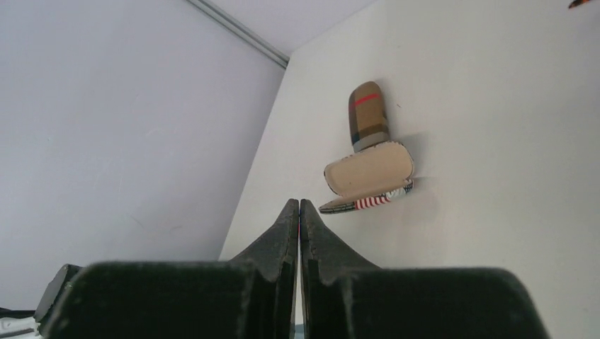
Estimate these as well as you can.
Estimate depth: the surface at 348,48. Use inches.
~27.5 in
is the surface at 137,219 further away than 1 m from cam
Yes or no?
no
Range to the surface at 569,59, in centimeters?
~32.6 cm
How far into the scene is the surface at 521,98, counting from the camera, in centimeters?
~34.8 cm
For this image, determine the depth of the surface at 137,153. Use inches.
~29.8 in
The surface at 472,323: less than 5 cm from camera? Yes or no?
yes
